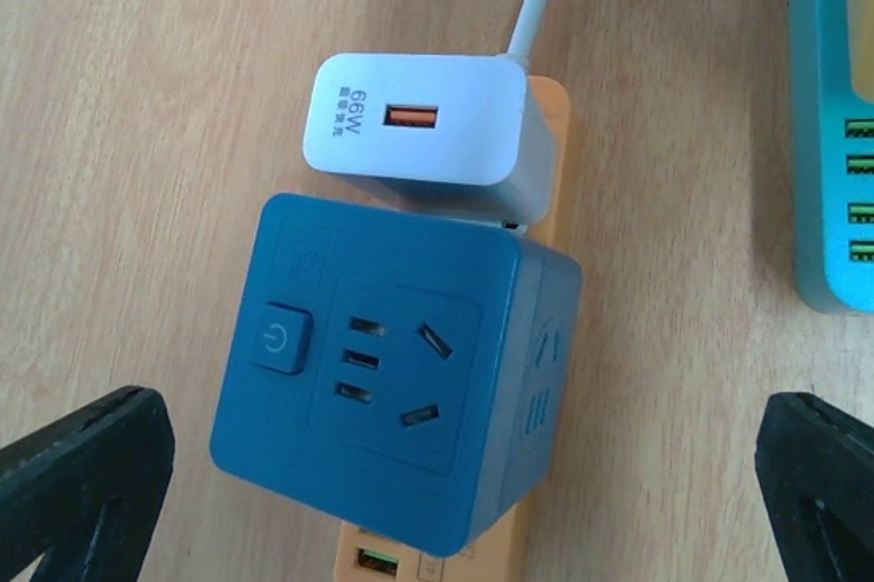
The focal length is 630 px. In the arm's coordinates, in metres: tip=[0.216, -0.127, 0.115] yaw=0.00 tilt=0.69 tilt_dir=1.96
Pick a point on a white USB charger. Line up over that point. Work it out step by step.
White USB charger: pixel (436, 134)
Going straight down, the gripper lands at: (493, 410)
Offset right in the picture ≈ -0.016 m
Offset up in the picture ≈ 0.054 m
Picture right, in the arm's axes = (cos(yaw), sin(yaw)) = (cos(0.00), sin(0.00)) = (1.000, 0.000)
Picture up, in the arm's axes = (-sin(yaw), cos(yaw)) = (0.000, 1.000)
Move = offset right * picture right + offset up * picture up = -0.016 * (1.000, 0.000) + 0.054 * (0.000, 1.000) = (-0.016, 0.054) m
Target = tip + move = (0.216, -0.127) + (-0.016, 0.054) = (0.200, -0.073) m
Distance to move = sqrt((-0.016)^2 + 0.054^2) = 0.056 m
Already lined up (within 0.02 m)? 0.056 >= 0.02, so no
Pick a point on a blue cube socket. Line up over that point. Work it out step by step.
Blue cube socket: pixel (392, 391)
Going straight down, the gripper lands at: (493, 410)
Offset right in the picture ≈ -0.020 m
Offset up in the picture ≈ 0.002 m
Picture right, in the arm's axes = (cos(yaw), sin(yaw)) = (cos(0.00), sin(0.00)) = (1.000, 0.000)
Picture up, in the arm's axes = (-sin(yaw), cos(yaw)) = (0.000, 1.000)
Move = offset right * picture right + offset up * picture up = -0.020 * (1.000, 0.000) + 0.002 * (0.000, 1.000) = (-0.020, 0.002) m
Target = tip + move = (0.216, -0.127) + (-0.020, 0.002) = (0.196, -0.125) m
Distance to move = sqrt((-0.020)^2 + 0.002^2) = 0.02010 m
Already lined up (within 0.02 m)? 0.02010 >= 0.02, so no
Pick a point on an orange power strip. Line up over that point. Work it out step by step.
Orange power strip: pixel (371, 565)
Going straight down, the gripper lands at: (493, 410)
Offset right in the picture ≈ -0.053 m
Offset up in the picture ≈ -0.054 m
Picture right, in the arm's axes = (cos(yaw), sin(yaw)) = (cos(0.00), sin(0.00)) = (1.000, 0.000)
Picture up, in the arm's axes = (-sin(yaw), cos(yaw)) = (0.000, 1.000)
Move = offset right * picture right + offset up * picture up = -0.053 * (1.000, 0.000) + (-0.054) * (0.000, 1.000) = (-0.053, -0.054) m
Target = tip + move = (0.216, -0.127) + (-0.053, -0.054) = (0.163, -0.181) m
Distance to move = sqrt((-0.053)^2 + (-0.054)^2) = 0.076 m
Already lined up (within 0.02 m)? 0.076 >= 0.02, so no
